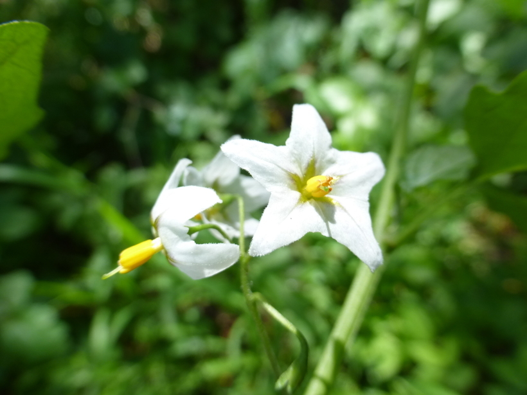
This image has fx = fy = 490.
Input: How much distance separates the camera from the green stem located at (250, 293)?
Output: Looks like 58 millimeters.
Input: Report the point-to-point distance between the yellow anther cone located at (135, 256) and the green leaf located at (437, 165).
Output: Roughly 53 millimeters in a straight line.
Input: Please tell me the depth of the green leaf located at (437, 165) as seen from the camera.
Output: I'd say 84 millimeters.
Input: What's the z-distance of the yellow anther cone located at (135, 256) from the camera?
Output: It's roughly 61 millimeters from the lens.
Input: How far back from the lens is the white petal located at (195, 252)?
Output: Roughly 57 millimeters.
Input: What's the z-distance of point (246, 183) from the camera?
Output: 72 millimeters from the camera.
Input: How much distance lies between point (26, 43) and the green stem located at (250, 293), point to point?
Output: 42 millimeters
